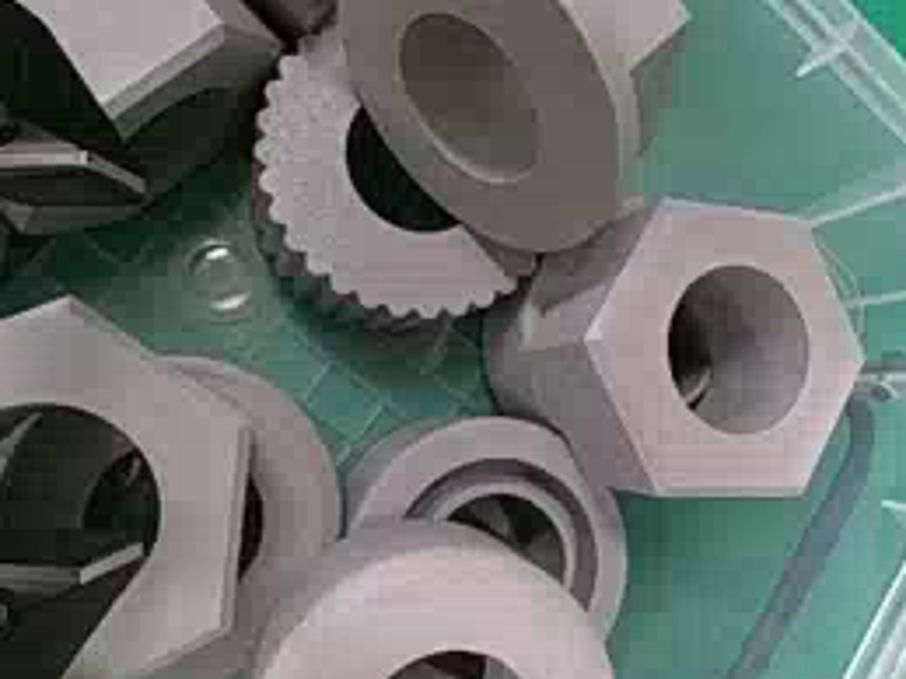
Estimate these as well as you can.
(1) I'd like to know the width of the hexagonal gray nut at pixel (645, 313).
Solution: 85 millimetres wide.
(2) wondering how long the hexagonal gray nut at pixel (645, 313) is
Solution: 121 millimetres or so.
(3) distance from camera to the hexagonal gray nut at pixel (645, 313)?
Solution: The depth is 215 millimetres.
